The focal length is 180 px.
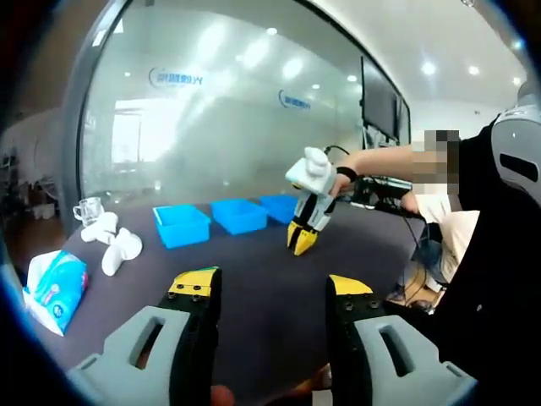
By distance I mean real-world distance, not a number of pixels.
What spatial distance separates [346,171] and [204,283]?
12.30 inches

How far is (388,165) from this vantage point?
288 mm

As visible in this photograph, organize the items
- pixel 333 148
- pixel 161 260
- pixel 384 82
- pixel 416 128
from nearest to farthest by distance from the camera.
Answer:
pixel 161 260
pixel 384 82
pixel 333 148
pixel 416 128

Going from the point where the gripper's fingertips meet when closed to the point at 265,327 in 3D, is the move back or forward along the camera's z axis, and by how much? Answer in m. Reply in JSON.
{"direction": "forward", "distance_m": 0.046}

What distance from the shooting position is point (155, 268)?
9.72 inches

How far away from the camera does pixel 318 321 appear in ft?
0.588

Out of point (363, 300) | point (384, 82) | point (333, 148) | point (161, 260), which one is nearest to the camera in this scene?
point (363, 300)

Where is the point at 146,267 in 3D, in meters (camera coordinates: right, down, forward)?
(-0.233, 0.132, 0.241)

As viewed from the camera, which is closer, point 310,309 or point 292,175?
point 310,309

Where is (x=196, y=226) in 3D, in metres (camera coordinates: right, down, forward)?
(-0.172, 0.069, 0.360)

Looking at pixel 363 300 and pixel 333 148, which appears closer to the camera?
pixel 363 300

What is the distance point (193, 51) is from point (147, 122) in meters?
0.366

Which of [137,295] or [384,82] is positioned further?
[384,82]

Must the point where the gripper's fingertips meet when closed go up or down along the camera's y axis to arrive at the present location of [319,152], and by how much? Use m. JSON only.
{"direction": "up", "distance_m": 0.120}

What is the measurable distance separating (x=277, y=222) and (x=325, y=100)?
95.1cm

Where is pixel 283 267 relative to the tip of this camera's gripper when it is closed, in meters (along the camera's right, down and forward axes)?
(0.017, 0.082, 0.181)

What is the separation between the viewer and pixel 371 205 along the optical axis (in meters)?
0.740

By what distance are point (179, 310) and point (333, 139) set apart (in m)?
1.286

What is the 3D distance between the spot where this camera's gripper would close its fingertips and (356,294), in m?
0.065

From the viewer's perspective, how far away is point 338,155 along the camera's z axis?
125.4 cm

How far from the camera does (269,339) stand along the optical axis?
0.499ft

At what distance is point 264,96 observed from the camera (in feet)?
2.596

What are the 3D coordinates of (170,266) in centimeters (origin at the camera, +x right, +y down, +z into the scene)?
(-19.0, 13.0, 26.4)

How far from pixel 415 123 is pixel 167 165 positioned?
4176 millimetres

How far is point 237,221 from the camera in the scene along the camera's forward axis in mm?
429

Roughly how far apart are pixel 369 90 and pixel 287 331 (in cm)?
98.5

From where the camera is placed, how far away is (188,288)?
7.8 centimetres
